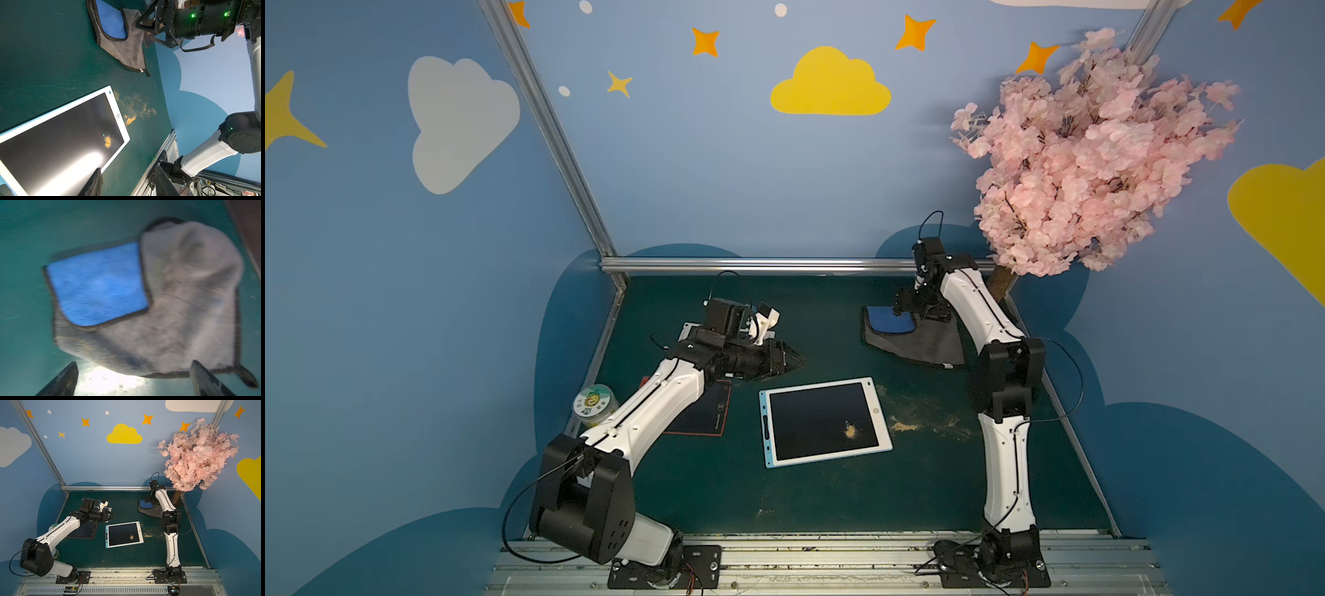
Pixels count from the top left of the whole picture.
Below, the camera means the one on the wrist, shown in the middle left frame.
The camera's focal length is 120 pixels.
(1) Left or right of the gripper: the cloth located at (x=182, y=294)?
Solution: right
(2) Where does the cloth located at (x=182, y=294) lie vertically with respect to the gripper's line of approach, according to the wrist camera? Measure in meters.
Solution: 0.018 m up
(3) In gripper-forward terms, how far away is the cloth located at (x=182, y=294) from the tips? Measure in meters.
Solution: 0.105 m
